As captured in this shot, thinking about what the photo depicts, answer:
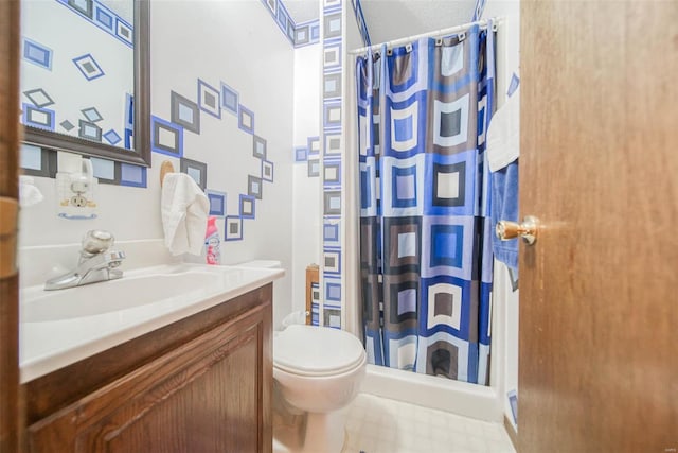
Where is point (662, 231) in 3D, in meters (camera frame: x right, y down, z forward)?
(0.32, 0.01, 0.25)

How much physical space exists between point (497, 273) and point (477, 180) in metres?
0.47

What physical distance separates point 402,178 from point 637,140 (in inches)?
46.4

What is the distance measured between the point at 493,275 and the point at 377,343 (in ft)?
2.39

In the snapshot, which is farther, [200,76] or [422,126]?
[422,126]

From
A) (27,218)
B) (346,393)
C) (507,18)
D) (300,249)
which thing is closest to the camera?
(27,218)

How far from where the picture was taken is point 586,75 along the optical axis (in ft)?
1.15

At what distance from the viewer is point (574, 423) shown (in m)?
0.37

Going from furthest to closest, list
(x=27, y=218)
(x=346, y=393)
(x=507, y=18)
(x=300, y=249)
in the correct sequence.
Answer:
(x=300, y=249) → (x=507, y=18) → (x=346, y=393) → (x=27, y=218)

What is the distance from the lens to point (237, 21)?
123cm

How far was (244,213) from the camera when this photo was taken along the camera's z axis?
4.28ft

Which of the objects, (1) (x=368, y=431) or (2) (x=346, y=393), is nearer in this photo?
(2) (x=346, y=393)

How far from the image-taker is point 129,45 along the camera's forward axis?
2.56ft

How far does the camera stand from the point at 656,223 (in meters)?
0.25

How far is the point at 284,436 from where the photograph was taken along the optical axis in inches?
42.8

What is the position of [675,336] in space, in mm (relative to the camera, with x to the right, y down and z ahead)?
(318, 104, 238)

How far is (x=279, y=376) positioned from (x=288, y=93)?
1616 mm

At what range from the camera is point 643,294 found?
0.87 ft

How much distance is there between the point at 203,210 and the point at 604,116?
1.01m

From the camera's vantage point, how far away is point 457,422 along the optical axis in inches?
47.5

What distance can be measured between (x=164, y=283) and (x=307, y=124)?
1318 mm

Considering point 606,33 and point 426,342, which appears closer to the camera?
point 606,33

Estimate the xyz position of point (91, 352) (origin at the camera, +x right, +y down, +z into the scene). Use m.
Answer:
(-0.33, 0.17, 0.33)
